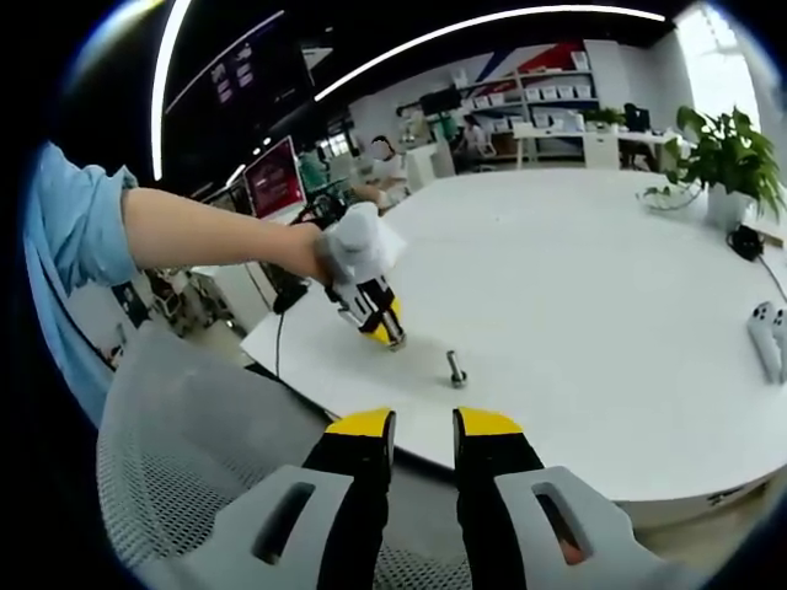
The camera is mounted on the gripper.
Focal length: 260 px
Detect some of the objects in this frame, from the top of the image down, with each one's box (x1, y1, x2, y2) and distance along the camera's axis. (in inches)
black computer monitor: [419, 86, 461, 116], 128.8 in
white desk: [513, 123, 678, 170], 92.0 in
red display board: [243, 136, 306, 219], 30.5 in
white desk: [405, 143, 438, 193], 137.9 in
white desk: [191, 263, 277, 333], 82.1 in
metal bolt: [446, 350, 467, 388], 11.7 in

